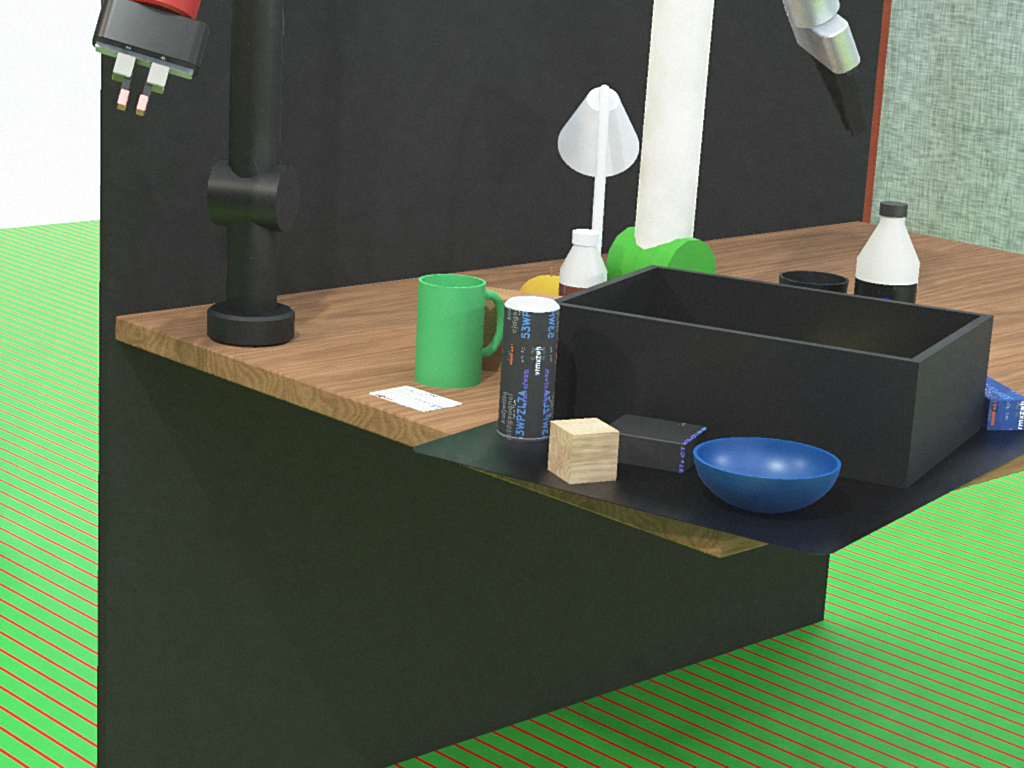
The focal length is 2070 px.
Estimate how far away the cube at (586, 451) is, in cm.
191.8
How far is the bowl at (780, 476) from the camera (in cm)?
180.0
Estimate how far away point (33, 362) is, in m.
4.996
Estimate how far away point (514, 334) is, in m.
1.963
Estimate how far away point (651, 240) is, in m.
2.306
